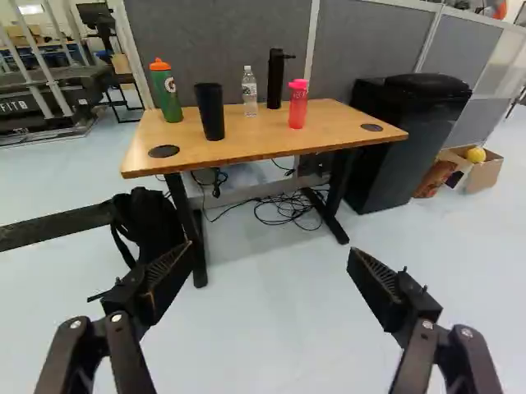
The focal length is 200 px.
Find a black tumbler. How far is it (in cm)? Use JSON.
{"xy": [210, 112], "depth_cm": 69.5}
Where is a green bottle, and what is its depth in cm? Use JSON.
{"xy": [166, 93], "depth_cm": 78.5}
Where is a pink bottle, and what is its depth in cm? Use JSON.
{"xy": [297, 104], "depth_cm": 80.2}
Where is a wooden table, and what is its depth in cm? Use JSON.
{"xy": [255, 142], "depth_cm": 75.6}
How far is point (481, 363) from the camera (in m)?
0.082
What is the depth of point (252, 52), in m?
1.007
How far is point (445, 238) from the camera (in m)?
1.324
